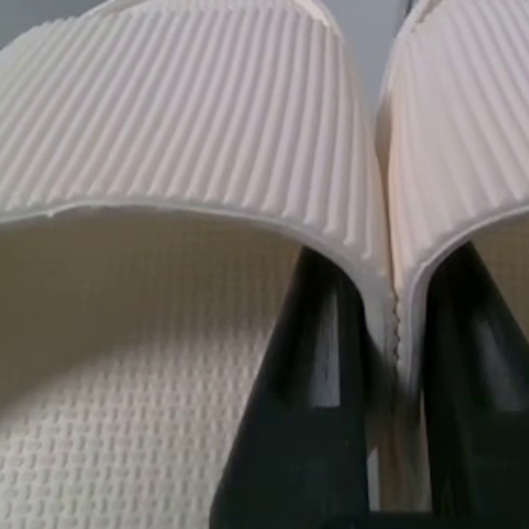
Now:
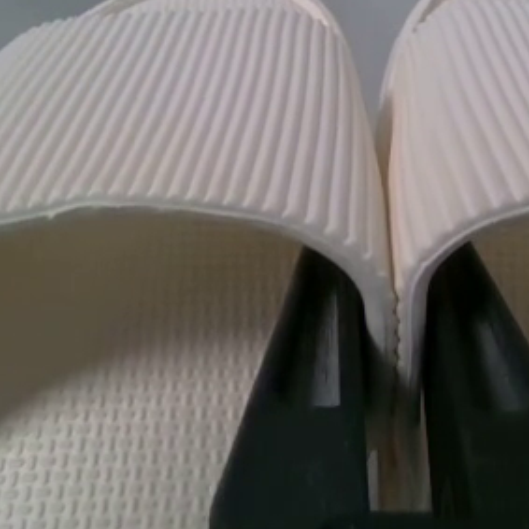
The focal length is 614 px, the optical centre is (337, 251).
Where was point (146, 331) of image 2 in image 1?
moved
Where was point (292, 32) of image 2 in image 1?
moved
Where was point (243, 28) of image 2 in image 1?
moved
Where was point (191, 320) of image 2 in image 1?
moved
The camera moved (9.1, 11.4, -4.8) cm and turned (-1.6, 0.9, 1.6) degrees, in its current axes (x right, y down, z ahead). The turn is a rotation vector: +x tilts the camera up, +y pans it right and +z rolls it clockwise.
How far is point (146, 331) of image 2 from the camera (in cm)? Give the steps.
Match in image 1: it moved, so can't triangulate
Depth ~ 13.3 cm
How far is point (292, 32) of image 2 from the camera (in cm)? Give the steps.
Match in image 1: it moved, so can't triangulate
Depth ~ 13.6 cm
